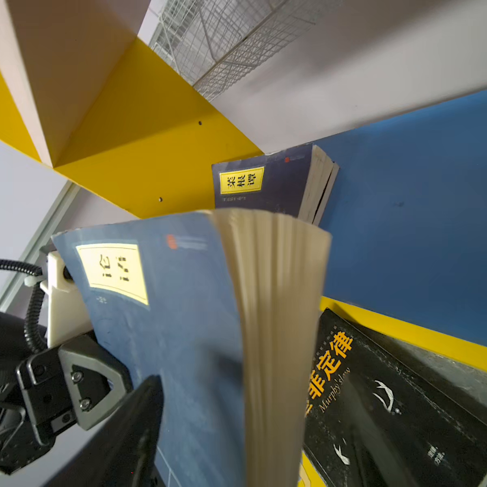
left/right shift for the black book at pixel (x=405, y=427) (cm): right: 15.6
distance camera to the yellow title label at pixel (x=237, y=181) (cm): 39.9
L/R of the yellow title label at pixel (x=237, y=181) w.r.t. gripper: left
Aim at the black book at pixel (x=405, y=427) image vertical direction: down
